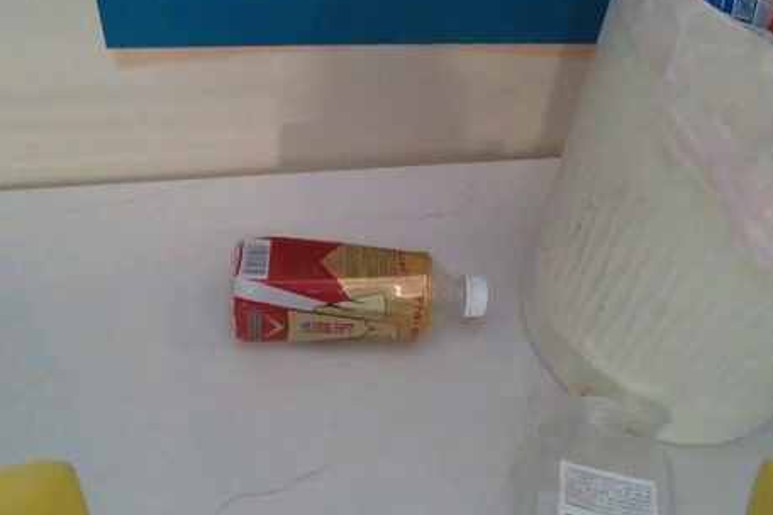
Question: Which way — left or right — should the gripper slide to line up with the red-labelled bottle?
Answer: Left.

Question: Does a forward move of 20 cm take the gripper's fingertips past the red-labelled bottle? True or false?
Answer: False.

